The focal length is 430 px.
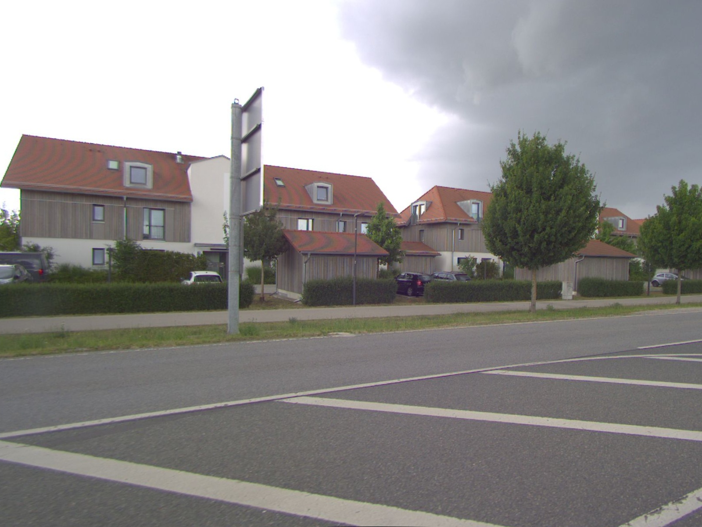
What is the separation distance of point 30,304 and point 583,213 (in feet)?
69.4

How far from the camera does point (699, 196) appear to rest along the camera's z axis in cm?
2294

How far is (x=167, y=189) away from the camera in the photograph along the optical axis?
32.0 metres

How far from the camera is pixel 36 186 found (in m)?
28.1

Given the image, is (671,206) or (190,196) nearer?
(671,206)

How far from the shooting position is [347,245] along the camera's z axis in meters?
22.7

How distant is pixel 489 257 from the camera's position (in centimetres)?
4613

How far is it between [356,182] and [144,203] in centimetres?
1909

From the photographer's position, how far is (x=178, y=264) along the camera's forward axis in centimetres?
2990

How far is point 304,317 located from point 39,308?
365 inches

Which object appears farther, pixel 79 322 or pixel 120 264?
pixel 120 264

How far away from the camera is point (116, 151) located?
34.3 metres

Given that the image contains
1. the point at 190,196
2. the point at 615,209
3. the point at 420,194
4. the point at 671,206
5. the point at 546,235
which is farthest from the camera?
the point at 615,209

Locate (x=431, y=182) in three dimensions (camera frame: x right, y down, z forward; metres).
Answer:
(9.28, -8.89, 48.97)

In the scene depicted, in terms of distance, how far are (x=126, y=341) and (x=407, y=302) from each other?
13.9 m

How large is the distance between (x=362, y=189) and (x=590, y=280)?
21497mm

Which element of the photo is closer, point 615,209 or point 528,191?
point 528,191

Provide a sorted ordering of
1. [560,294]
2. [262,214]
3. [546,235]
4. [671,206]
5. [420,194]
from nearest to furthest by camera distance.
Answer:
[546,235] → [262,214] → [671,206] → [560,294] → [420,194]

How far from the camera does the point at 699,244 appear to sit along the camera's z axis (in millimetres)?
21981

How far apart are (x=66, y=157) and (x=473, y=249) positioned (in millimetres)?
35980

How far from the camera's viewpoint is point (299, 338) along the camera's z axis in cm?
857

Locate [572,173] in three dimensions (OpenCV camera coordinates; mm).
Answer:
(9442, -3695, 17880)

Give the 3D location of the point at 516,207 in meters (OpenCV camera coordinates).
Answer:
(7.03, -2.26, 17.98)
